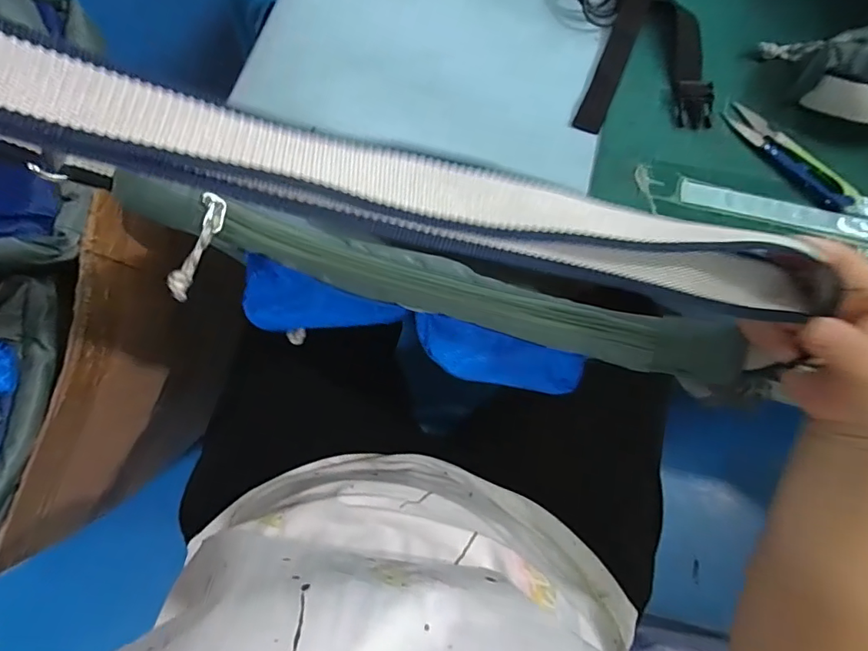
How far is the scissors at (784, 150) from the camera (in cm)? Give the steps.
Edge pixels: (725, 111), (850, 207)
Real size across the view: about 12.8 cm
Apparent size = sqrt((850 - 725)^2 + (207 - 111)^2) = 158 px
Focal length: about 500 px
Depth = focal length * real size / apparent size = 500 * 12.8 / 158 = 40.5 cm
